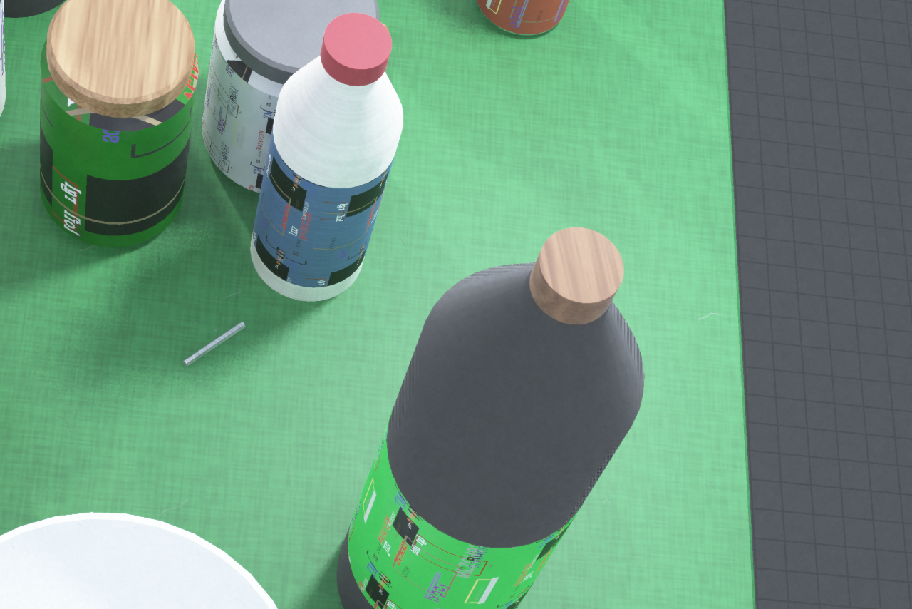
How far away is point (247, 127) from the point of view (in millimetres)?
980

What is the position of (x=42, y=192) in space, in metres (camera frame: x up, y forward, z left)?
(0.057, 0.994, 0.208)

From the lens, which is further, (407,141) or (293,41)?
(407,141)

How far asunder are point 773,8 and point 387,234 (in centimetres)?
141.7

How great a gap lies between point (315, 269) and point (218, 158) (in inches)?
3.55

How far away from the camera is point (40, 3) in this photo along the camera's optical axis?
1.054 metres

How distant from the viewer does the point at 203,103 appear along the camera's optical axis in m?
1.054

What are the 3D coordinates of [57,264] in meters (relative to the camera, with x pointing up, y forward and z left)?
(0.020, 0.992, 0.201)

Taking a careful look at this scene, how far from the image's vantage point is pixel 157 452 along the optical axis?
955mm

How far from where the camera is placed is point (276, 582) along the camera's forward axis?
935 mm

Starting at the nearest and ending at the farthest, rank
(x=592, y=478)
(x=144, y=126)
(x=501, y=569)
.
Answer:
(x=592, y=478)
(x=501, y=569)
(x=144, y=126)

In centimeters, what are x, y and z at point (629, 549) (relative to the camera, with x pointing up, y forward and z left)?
(-12.1, 97.7, -8.6)

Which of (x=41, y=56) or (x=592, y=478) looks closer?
(x=592, y=478)

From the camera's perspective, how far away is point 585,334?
2.282 ft

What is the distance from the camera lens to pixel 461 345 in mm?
722

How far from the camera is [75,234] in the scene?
3.253 feet

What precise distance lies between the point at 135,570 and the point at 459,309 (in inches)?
9.83

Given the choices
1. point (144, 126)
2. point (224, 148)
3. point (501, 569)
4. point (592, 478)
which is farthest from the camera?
point (224, 148)

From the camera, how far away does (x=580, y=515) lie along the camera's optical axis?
0.981m

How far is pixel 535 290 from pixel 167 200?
1.133 ft

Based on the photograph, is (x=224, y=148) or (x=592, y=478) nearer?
(x=592, y=478)

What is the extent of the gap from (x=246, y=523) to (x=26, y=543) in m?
0.116

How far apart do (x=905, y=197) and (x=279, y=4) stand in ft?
4.719
